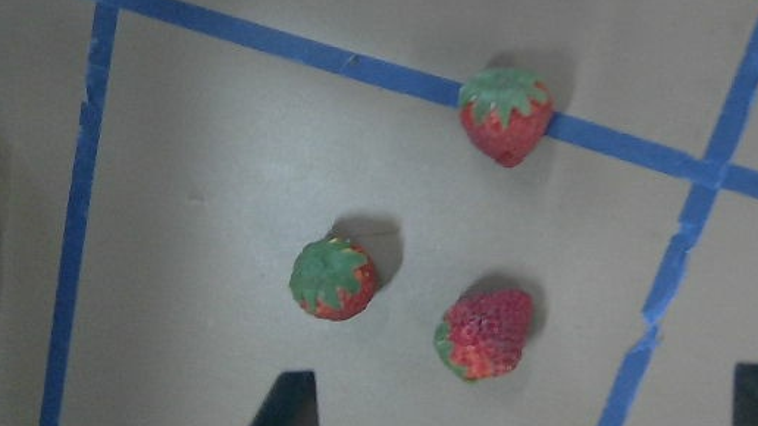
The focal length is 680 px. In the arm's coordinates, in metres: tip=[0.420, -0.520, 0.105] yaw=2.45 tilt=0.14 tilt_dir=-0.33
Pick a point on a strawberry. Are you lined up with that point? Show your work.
Strawberry: at (504, 105)
Where the gripper would land: (539, 246)
Gap right in the picture ≈ -0.009 m
Gap up in the picture ≈ 0.058 m
Picture right, in the arm's axes = (cos(yaw), sin(yaw)) = (cos(2.45), sin(2.45)) = (-0.770, 0.638)
Picture up, in the arm's axes = (-sin(yaw), cos(yaw)) = (-0.638, -0.770)
Move = gap right × picture right + gap up × picture up = -0.009 × (-0.770, 0.638) + 0.058 × (-0.638, -0.770) = (-0.030, -0.050) m
New position = tip + move = (0.420, -0.520) + (-0.030, -0.050) = (0.390, -0.570) m
Distance to move = √((-0.030)² + (-0.050)²) = 0.058 m
Lined up (within 0.02 m)? 0.058 ≥ 0.02, so no
